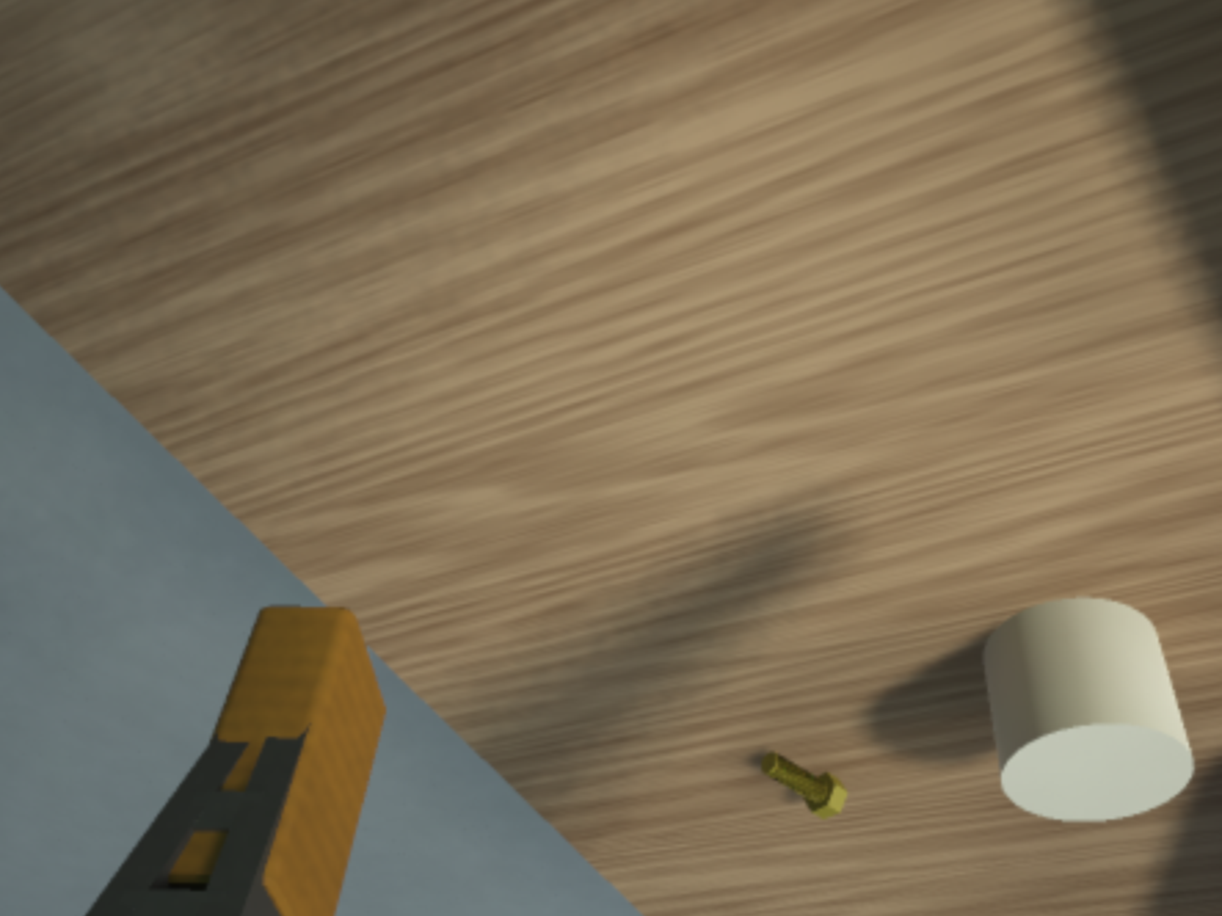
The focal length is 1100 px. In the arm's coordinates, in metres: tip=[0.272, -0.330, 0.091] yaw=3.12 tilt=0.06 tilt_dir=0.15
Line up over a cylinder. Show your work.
Cylinder: pixel (1085, 713)
Going straight down, the gripper lands at: (847, 256)
Error right in the image ≈ 0.051 m
Error up in the image ≈ -0.078 m
Image right, in the arm's axes = (cos(yaw), sin(yaw)) = (cos(3.12), sin(3.12)) = (-1.000, 0.022)
Image up, in the arm's axes = (-sin(yaw), cos(yaw)) = (-0.022, -1.000)
Move = error right * image right + error up * image up = 0.051 * (-1.000, 0.022) + (-0.078) * (-0.022, -1.000) = (-0.049, 0.079) m
Goal = tip + move = (0.272, -0.330) + (-0.049, 0.079) = (0.223, -0.251) m
Length of the move = sqrt((-0.049)^2 + 0.079^2) = 0.093 m
Lined up already (within 0.02 m)? 0.093 >= 0.02, so no
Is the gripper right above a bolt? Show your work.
Bolt: pixel (815, 787)
Going straight down, the gripper lands at: (847, 256)
Error right in the image ≈ 0.007 m (measured in the arm's xy plane; from this camera angle, the point appears left of the landing spot)
Error up in the image ≈ -0.148 m
Image right, in the arm's axes = (cos(yaw), sin(yaw)) = (cos(3.12), sin(3.12)) = (-1.000, 0.022)
Image up, in the arm's axes = (-sin(yaw), cos(yaw)) = (-0.022, -1.000)
Move = error right * image right + error up * image up = 0.007 * (-1.000, 0.022) + (-0.148) * (-0.022, -1.000) = (-0.004, 0.148) m
Goal = tip + move = (0.272, -0.330) + (-0.004, 0.148) = (0.268, -0.182) m
Length of the move = sqrt((-0.004)^2 + 0.148^2) = 0.148 m
Lined up (within 0.02 m)? 0.148 >= 0.02, so no
